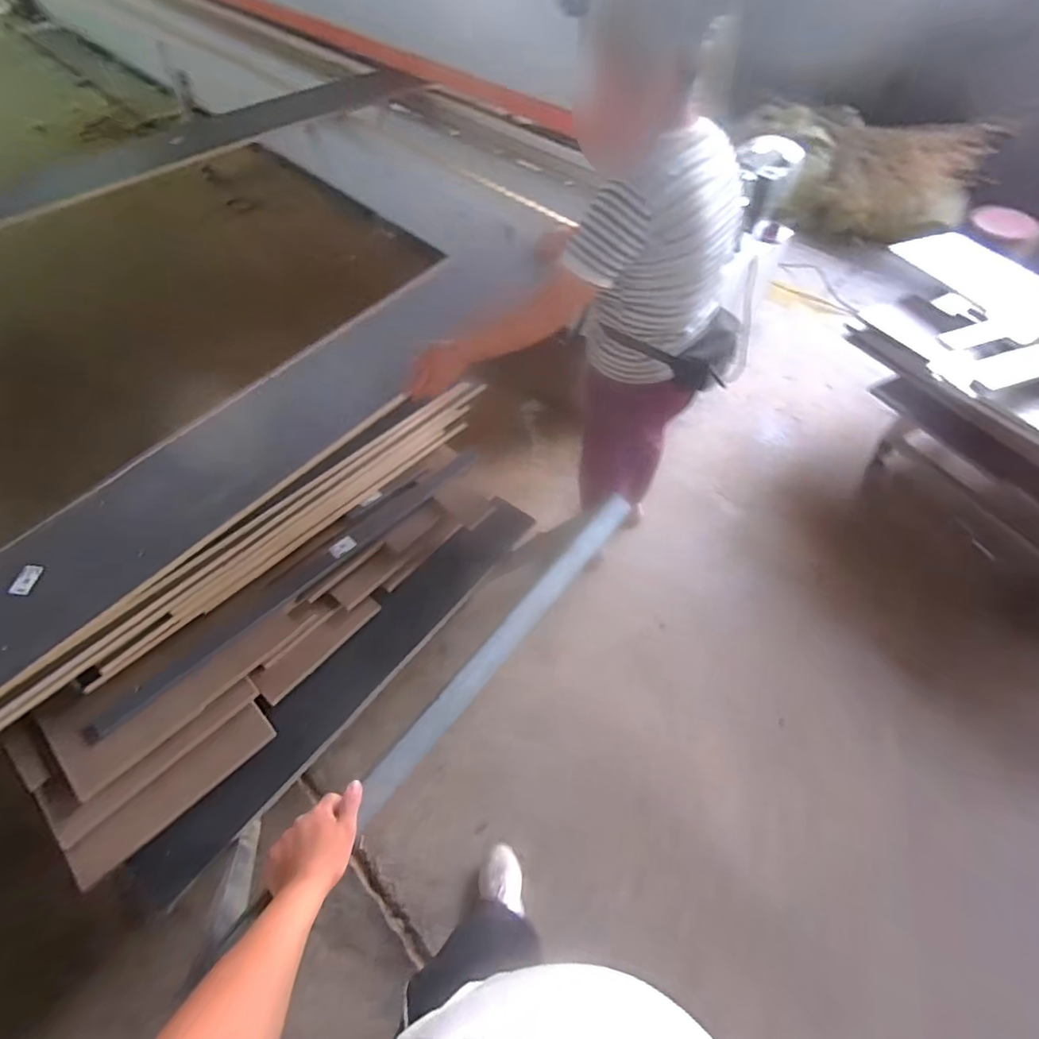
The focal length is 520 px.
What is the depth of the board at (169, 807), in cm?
109.8
